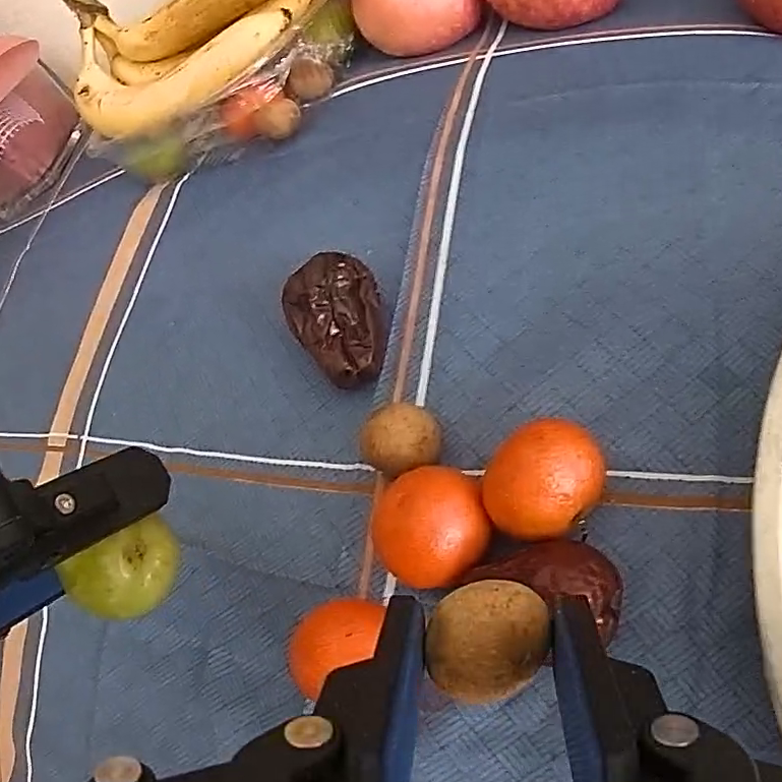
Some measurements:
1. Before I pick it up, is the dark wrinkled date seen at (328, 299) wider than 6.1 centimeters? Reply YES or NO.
NO
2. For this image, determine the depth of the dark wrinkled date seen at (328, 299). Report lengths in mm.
Its depth is about 220 millimeters.
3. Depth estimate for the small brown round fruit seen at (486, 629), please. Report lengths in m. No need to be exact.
It's 0.11 meters away.
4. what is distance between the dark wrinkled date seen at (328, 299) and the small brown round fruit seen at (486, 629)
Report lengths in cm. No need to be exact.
About 15 centimeters, straight-line.
